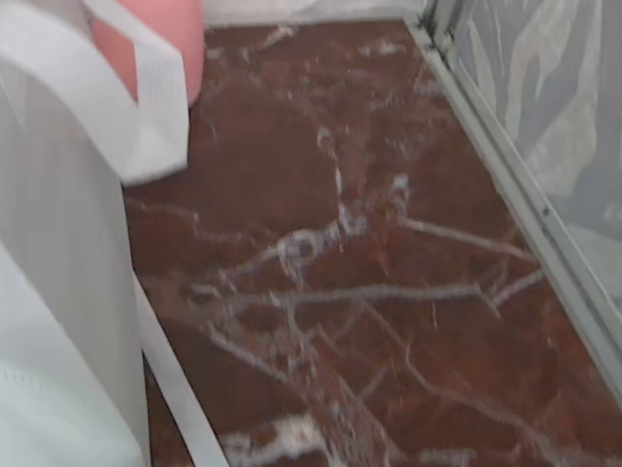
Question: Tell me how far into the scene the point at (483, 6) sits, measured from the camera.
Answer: 59.2 centimetres

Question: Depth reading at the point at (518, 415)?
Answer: 37.9 centimetres

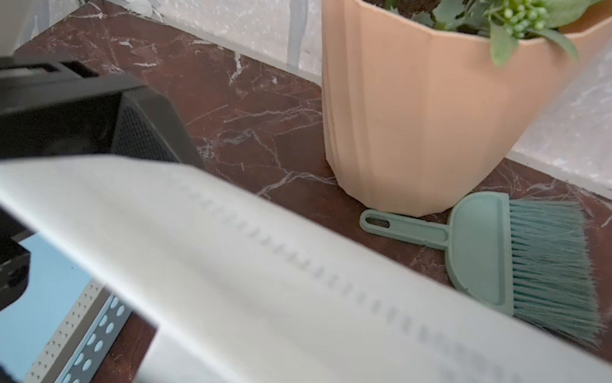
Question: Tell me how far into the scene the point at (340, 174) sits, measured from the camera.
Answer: 37.7 centimetres

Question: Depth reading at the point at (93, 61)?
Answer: 50.7 centimetres

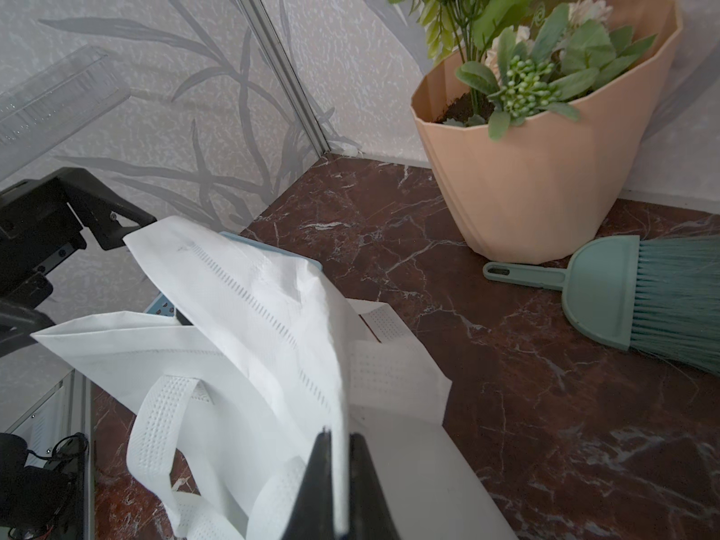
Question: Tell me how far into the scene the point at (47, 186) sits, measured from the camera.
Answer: 21.2 centimetres

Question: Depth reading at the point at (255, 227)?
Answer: 69.0 centimetres

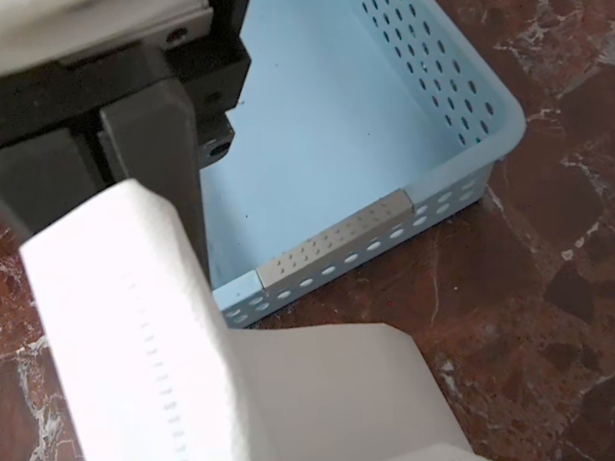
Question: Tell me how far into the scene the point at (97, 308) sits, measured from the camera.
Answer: 8.3 centimetres

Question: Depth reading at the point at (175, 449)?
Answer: 8.0 centimetres

